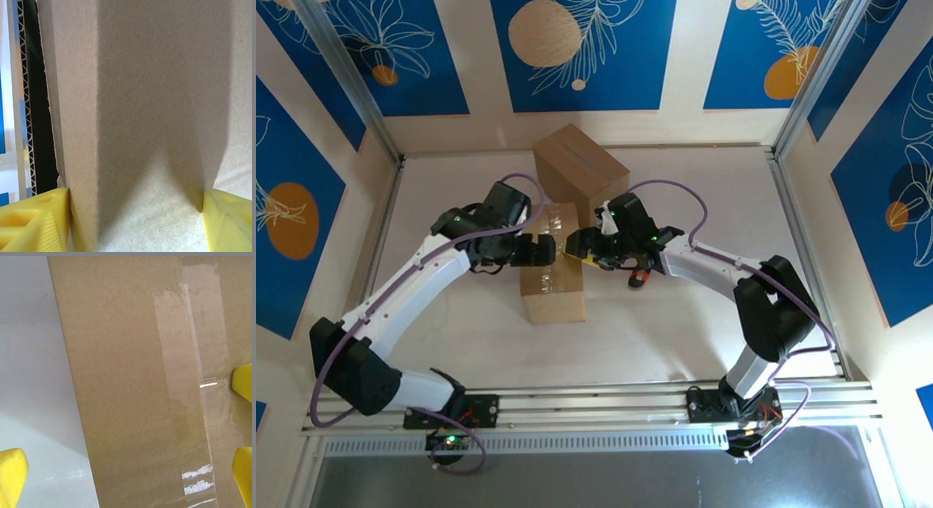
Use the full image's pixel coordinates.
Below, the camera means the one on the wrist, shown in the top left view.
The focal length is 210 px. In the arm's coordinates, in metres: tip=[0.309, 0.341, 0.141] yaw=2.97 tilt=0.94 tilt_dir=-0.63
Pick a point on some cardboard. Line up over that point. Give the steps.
Cardboard: pixel (142, 131)
Going straight down, the gripper lands at: (139, 199)
Gap right in the picture ≈ 0.016 m
Gap up in the picture ≈ 0.034 m
Picture right, in the arm's axes = (cos(yaw), sin(yaw)) = (cos(2.97), sin(2.97)) = (-0.985, 0.171)
Picture up, in the arm's axes = (-sin(yaw), cos(yaw)) = (-0.171, -0.985)
Move = gap right × picture right + gap up × picture up = 0.016 × (-0.985, 0.171) + 0.034 × (-0.171, -0.985) = (-0.022, -0.031) m
New position = tip + move = (0.309, 0.341) + (-0.022, -0.031) = (0.287, 0.310) m
Distance to move = √((-0.022)² + (-0.031)²) = 0.038 m
Lined up already (within 0.02 m)? 0.038 ≥ 0.02, so no
